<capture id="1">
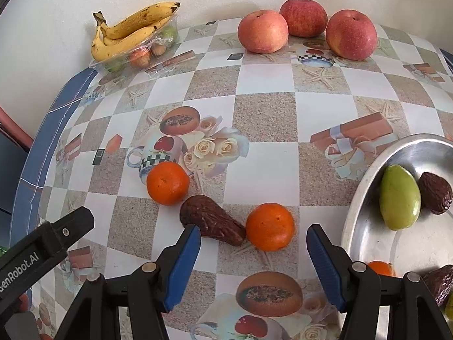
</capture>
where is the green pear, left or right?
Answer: right
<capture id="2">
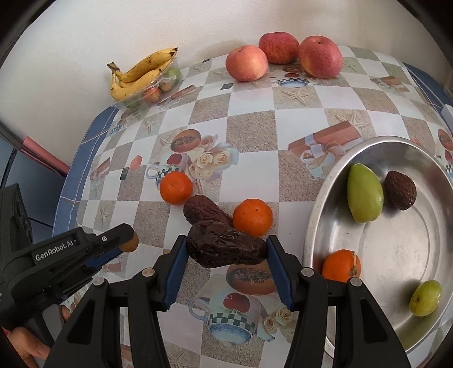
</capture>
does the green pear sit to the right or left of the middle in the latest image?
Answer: right
